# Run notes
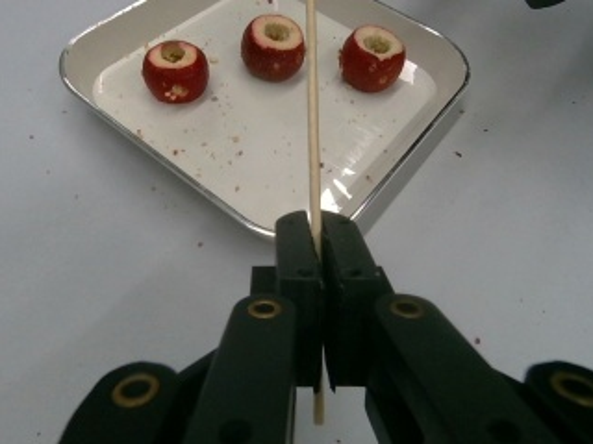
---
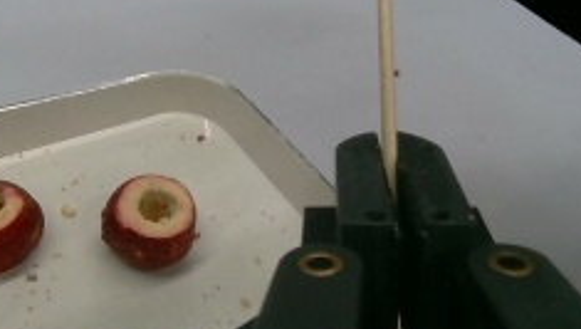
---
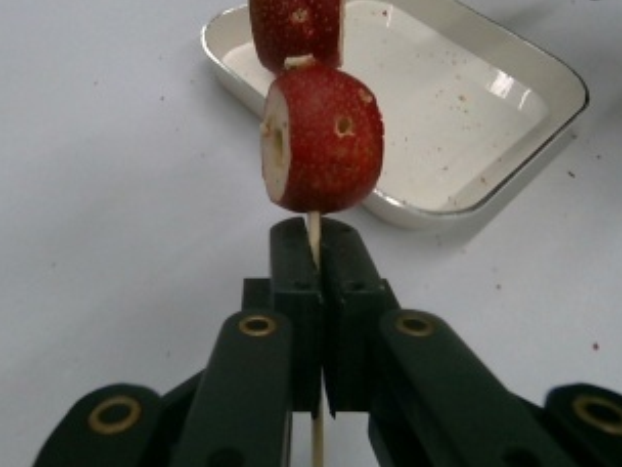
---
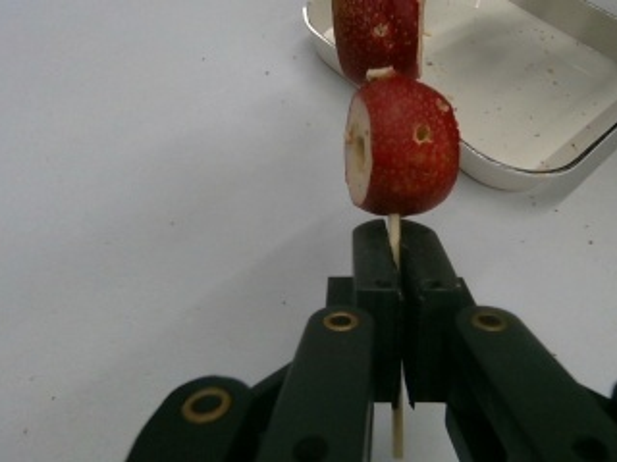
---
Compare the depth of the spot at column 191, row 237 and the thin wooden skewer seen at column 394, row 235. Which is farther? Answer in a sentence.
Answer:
Between the spot at column 191, row 237 and the thin wooden skewer seen at column 394, row 235, the object deeper in the scene is the spot at column 191, row 237.
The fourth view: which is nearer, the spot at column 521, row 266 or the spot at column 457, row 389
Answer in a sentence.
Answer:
Of the spot at column 521, row 266 and the spot at column 457, row 389, the camera is closer to the spot at column 457, row 389.
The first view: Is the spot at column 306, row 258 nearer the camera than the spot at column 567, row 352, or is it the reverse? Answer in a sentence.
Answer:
When the spot at column 306, row 258 and the spot at column 567, row 352 are compared by distance to the camera, the closer is the spot at column 306, row 258.
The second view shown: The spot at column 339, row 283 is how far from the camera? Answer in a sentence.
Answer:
The spot at column 339, row 283 is at a depth of 0.067 meters.
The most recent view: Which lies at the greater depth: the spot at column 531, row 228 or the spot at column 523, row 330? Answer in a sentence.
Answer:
Of the spot at column 531, row 228 and the spot at column 523, row 330, the one with the larger depth is the spot at column 531, row 228.
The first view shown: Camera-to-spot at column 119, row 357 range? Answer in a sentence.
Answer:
Relative to the camera, the spot at column 119, row 357 sits at a depth of 0.128 meters.
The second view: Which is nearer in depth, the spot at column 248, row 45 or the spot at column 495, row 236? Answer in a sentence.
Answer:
Comparing the spot at column 248, row 45 and the spot at column 495, row 236, the smaller distance from the camera belongs to the spot at column 495, row 236.
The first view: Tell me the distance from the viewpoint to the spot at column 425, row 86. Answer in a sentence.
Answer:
The camera is separated from the spot at column 425, row 86 by 0.212 meters.
